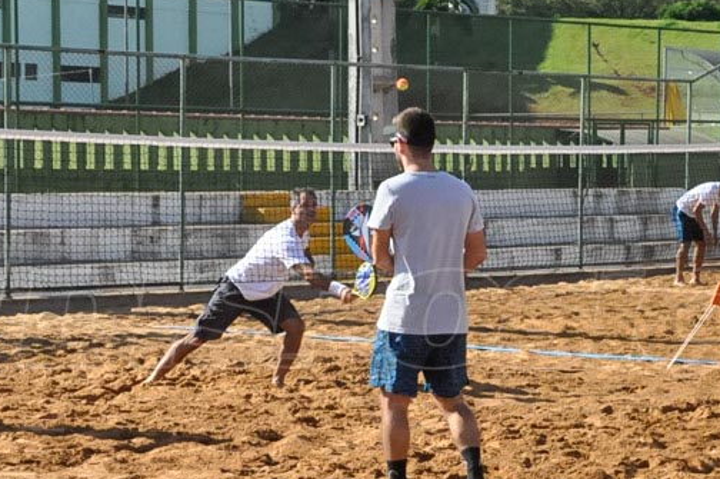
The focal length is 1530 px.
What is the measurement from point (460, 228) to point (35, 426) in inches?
143

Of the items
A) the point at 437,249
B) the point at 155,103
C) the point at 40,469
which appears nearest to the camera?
the point at 437,249

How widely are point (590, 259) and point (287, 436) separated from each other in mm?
14012

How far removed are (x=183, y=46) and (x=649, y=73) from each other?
20.7 meters

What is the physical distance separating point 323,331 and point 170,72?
8110 millimetres

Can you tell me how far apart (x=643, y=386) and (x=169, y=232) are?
8.93m

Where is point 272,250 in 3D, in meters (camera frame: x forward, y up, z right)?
(10.39, -0.08, -0.59)

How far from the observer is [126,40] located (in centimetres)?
2707

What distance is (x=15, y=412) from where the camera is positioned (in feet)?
32.2

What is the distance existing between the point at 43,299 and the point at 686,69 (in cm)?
2013

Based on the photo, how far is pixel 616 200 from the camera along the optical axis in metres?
23.8

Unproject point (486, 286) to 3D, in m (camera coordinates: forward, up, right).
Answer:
(19.28, -0.60, 1.60)

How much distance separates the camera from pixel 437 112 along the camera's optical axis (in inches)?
1158

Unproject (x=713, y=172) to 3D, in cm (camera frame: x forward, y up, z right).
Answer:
(2665, 117, 617)

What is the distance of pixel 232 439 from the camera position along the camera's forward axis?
893cm

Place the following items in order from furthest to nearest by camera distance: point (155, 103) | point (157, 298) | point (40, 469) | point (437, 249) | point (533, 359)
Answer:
point (155, 103) → point (157, 298) → point (533, 359) → point (40, 469) → point (437, 249)

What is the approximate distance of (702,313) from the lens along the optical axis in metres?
15.6

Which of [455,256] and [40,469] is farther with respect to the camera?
[40,469]

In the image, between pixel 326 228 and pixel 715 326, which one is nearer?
pixel 715 326

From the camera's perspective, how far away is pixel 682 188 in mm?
25788

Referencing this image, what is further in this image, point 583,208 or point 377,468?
point 583,208

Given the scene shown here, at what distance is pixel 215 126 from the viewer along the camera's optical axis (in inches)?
937

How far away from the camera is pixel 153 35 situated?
1064 inches
